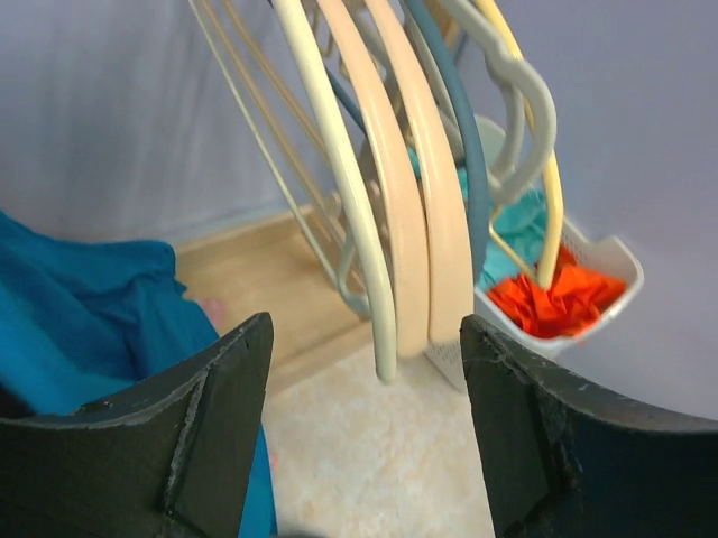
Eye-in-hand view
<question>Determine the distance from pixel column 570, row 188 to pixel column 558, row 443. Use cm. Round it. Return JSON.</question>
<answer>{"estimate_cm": 66}</answer>
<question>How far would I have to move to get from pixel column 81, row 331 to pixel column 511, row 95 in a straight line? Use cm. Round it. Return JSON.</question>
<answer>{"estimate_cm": 46}</answer>
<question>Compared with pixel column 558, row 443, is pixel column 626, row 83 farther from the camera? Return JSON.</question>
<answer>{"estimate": true}</answer>
